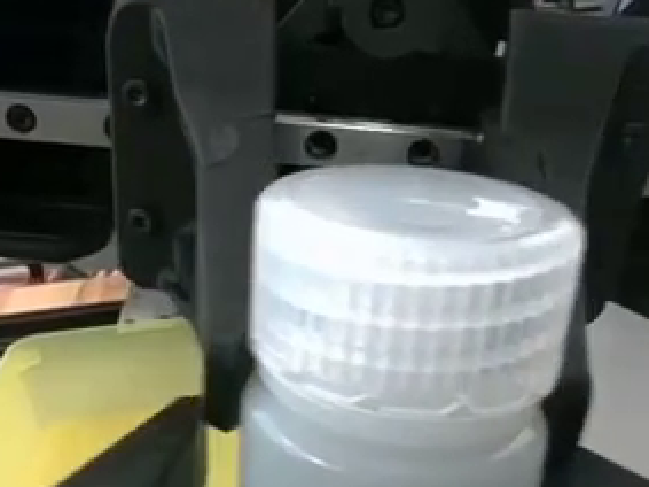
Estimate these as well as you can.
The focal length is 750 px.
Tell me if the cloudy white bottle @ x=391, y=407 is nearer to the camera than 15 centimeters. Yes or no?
yes
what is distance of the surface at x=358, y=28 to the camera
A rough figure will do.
around 15 centimeters
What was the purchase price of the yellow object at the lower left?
The photo cannot show its price.
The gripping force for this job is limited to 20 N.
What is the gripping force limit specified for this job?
20 N
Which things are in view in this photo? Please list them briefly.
Bottle with ridged cap, black gripper fingers, metal bar with bolts, yellow object
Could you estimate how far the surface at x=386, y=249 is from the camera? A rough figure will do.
around 7 centimeters
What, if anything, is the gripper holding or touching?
The gripper appears to be holding a translucent white bottle between its black fingers.
